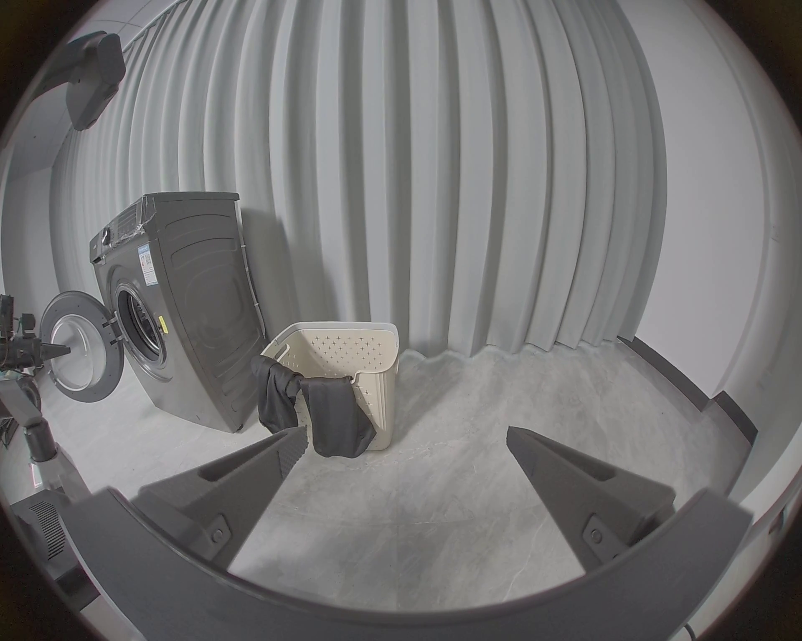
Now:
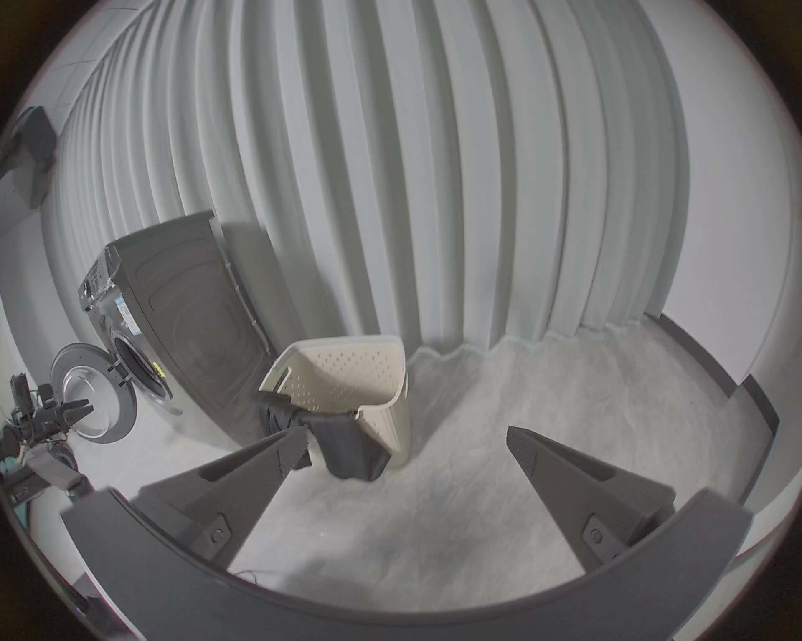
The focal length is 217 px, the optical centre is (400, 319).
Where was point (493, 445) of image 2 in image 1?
[471, 436]
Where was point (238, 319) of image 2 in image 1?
[243, 298]
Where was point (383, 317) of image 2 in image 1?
[376, 315]
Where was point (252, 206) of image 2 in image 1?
[272, 198]
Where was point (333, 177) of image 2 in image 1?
[351, 185]
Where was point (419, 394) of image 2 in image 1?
[403, 389]
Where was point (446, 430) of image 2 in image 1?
[428, 421]
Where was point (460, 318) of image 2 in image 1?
[446, 325]
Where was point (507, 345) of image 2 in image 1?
[487, 355]
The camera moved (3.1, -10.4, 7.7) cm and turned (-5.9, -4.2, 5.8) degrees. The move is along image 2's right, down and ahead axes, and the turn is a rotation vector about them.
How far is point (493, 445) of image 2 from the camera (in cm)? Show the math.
Same point in image 1: (471, 436)
Lens distortion: too large to triangulate
Estimated depth ≈ 61.8 cm
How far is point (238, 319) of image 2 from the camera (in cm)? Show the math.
Same point in image 1: (243, 298)
Lens distortion: too large to triangulate
Estimated depth ≈ 69.5 cm
